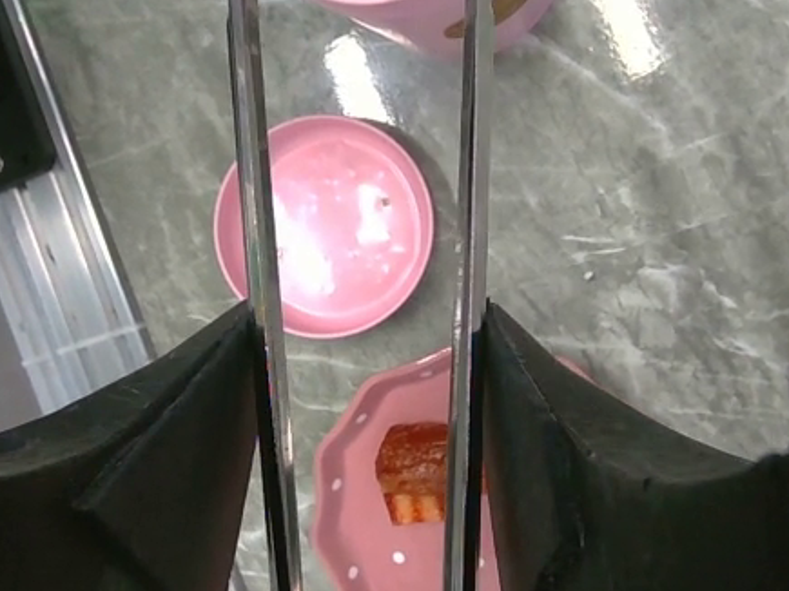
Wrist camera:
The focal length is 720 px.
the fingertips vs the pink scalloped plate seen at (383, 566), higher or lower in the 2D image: Higher.
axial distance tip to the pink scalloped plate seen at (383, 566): 3 cm.
